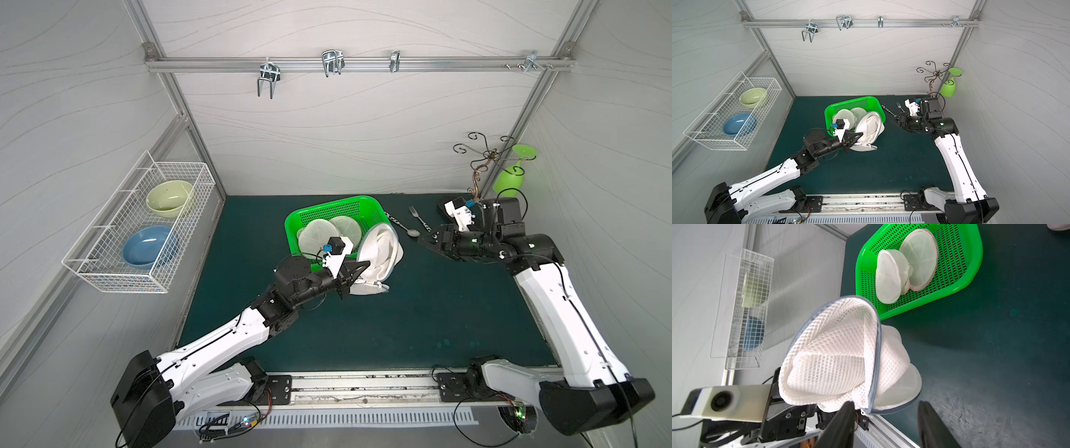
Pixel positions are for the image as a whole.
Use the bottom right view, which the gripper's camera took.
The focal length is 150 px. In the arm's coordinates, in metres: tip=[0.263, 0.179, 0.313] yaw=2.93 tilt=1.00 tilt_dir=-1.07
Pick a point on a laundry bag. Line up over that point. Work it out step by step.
Laundry bag: pixel (831, 357)
Where the gripper would land: (992, 379)
Error right in the picture ≈ -0.069 m
Error up in the picture ≈ 0.032 m
Picture right, in the arm's axes = (cos(yaw), sin(yaw)) = (cos(2.93), sin(2.93)) = (-0.978, 0.210)
Picture up, in the arm's axes = (-sin(yaw), cos(yaw)) = (-0.210, -0.978)
Move = error right × picture right + error up × picture up = -0.069 × (-0.978, 0.210) + 0.032 × (-0.210, -0.978) = (0.061, -0.046) m
Goal = tip + move = (0.263, 0.179) + (0.061, -0.046) = (0.324, 0.133) m
Distance to move = √(0.061² + (-0.046)²) = 0.076 m
Lined up already (within 0.02 m)? 0.076 ≥ 0.02, so no
